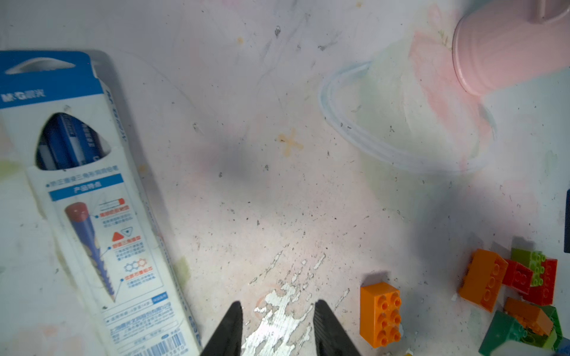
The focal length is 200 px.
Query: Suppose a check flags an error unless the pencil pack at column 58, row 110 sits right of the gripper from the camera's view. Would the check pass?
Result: no
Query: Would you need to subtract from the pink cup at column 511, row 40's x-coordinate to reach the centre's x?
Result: yes
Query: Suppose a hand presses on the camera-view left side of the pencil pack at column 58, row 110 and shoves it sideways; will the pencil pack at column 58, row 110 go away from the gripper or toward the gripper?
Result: toward the gripper
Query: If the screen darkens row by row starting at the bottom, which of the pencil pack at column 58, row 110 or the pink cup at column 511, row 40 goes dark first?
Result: the pencil pack
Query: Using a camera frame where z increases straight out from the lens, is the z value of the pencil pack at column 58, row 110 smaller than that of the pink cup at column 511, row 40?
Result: yes
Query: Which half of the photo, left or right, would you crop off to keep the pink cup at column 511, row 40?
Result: left
